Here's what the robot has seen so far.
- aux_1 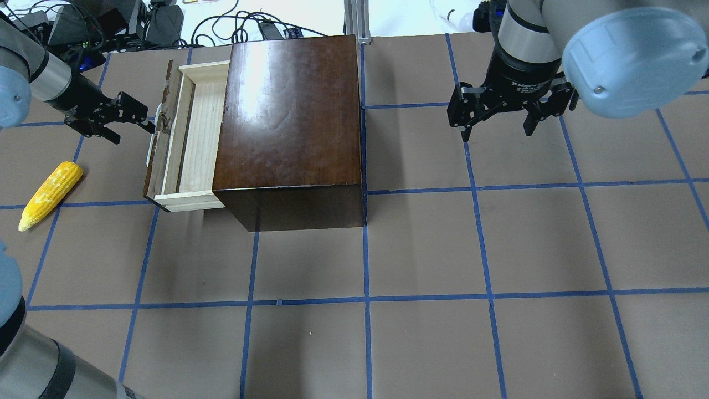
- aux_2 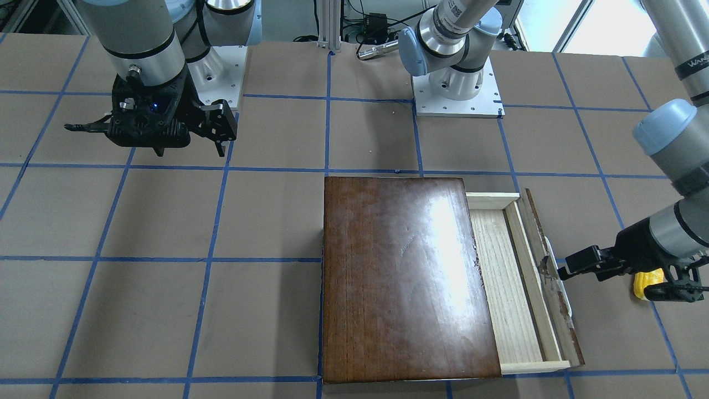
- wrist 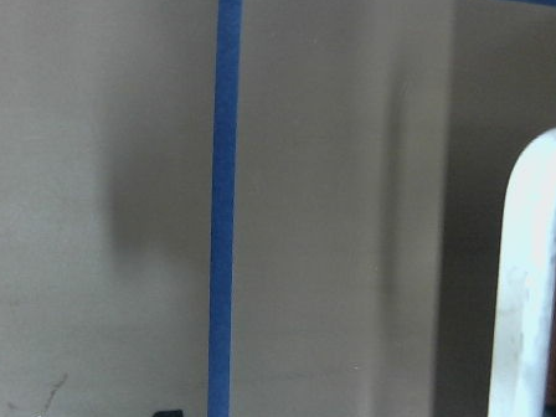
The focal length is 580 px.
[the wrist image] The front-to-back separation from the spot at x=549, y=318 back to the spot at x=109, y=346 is 127 millimeters.
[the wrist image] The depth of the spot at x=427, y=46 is 273 millimeters.
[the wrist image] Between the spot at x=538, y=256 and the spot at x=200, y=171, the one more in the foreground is the spot at x=538, y=256.
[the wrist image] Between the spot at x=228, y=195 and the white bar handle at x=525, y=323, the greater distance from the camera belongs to the spot at x=228, y=195.
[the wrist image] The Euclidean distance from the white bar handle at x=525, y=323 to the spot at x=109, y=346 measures 186 millimeters.
